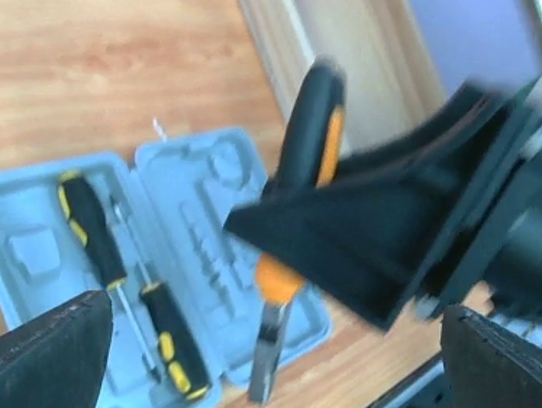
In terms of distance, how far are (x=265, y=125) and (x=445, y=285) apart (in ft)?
1.21

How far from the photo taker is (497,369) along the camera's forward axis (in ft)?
0.35

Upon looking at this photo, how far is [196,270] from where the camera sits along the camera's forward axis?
0.45 meters

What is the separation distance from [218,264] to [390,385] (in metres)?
0.23

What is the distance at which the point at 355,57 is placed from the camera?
0.70m

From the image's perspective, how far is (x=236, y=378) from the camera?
426 mm

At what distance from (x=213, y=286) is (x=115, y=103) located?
0.553 feet

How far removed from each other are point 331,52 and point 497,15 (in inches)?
8.28

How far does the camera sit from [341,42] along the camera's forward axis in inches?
27.02

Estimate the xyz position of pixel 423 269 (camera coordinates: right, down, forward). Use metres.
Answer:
(0.057, 0.024, 0.208)

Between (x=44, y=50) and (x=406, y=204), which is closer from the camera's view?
(x=406, y=204)

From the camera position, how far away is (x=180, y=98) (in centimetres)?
51.1

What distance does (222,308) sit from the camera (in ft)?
1.46

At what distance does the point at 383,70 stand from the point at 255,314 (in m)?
0.40

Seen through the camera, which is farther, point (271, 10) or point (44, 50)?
point (271, 10)

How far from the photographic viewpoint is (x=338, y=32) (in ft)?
2.27

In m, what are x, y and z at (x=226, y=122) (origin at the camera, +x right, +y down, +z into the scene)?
(-0.041, -0.075, 0.535)

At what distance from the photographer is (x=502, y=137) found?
0.19m

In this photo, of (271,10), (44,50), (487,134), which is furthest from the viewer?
(271,10)

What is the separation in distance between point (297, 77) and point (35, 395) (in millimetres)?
495

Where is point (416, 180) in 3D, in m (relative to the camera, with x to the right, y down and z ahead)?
(0.054, -0.008, 0.209)

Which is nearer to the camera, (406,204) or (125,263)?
(406,204)

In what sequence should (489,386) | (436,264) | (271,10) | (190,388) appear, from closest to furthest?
(489,386) < (436,264) < (190,388) < (271,10)
